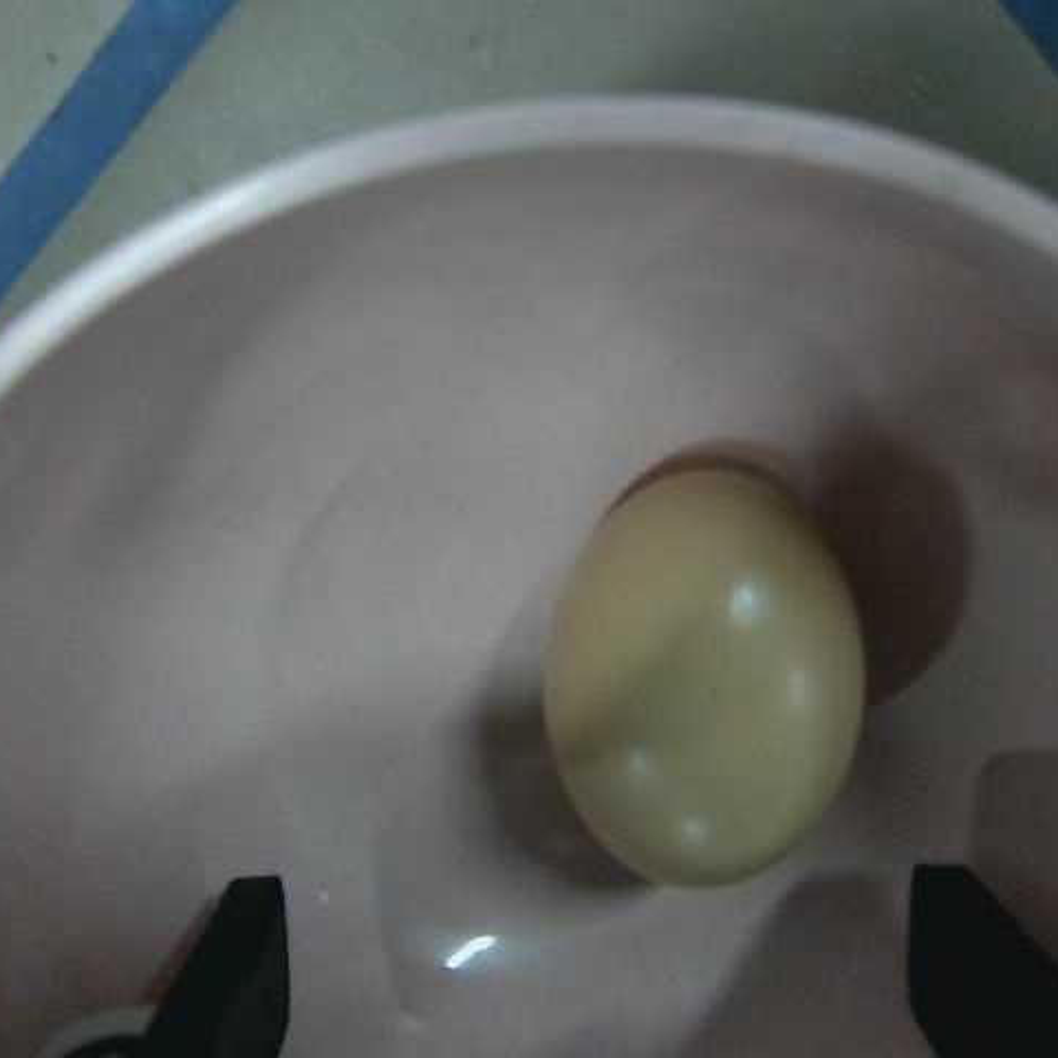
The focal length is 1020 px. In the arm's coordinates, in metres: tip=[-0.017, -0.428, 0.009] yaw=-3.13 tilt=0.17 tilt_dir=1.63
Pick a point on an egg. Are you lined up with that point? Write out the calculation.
Egg: pixel (704, 673)
Where the gripper would land: (586, 873)
Gap right in the image ≈ 0.014 m
Gap up in the image ≈ 0.048 m
Image right, in the arm's axes = (cos(yaw), sin(yaw)) = (cos(-3.13), sin(-3.13)) = (-1.000, -0.012)
Image up, in the arm's axes = (-sin(yaw), cos(yaw)) = (0.012, -1.000)
Move = gap right * image right + gap up * image up = 0.014 * (-1.000, -0.012) + 0.048 * (0.012, -1.000) = (-0.013, -0.048) m
New position = tip + move = (-0.017, -0.428) + (-0.013, -0.048) = (-0.030, -0.476) m
Length of the move = sqrt((-0.013)^2 + (-0.048)^2) = 0.050 m
Lined up (within 0.02 m)? 0.050 >= 0.02, so no
